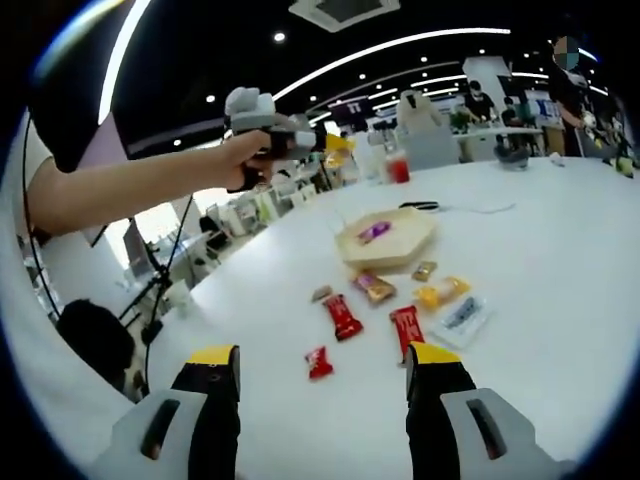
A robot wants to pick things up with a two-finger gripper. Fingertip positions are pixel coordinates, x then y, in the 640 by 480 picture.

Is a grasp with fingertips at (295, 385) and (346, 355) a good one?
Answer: Yes

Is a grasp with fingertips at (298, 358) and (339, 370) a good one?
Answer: No

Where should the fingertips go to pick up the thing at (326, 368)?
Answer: [[305, 347], [336, 382]]

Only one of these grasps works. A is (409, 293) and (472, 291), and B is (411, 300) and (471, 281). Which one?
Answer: B

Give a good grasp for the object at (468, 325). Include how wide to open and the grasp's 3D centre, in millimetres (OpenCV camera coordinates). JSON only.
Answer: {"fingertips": [[411, 306], [466, 278]], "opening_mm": 89, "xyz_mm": [154, 58, 245]}

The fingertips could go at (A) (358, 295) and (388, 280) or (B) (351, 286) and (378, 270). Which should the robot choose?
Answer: A

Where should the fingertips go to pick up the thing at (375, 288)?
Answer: [[358, 296], [386, 279]]

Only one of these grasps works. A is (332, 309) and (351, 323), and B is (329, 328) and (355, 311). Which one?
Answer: B

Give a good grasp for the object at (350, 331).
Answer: [[326, 323], [356, 308]]

